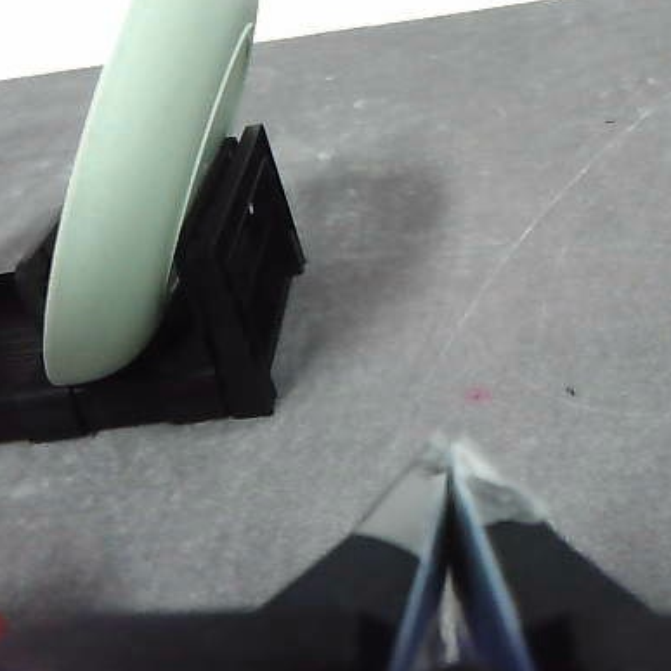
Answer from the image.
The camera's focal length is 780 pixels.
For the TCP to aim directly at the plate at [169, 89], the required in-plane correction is 0.083 m left and 0.050 m up.
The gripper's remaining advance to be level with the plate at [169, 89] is 0.126 m.
